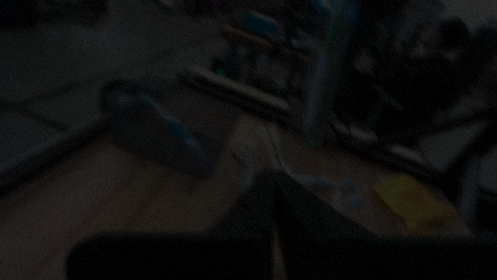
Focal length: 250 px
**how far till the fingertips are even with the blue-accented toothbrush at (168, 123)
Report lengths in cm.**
34.1 cm

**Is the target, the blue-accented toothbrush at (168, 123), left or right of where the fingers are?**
Left

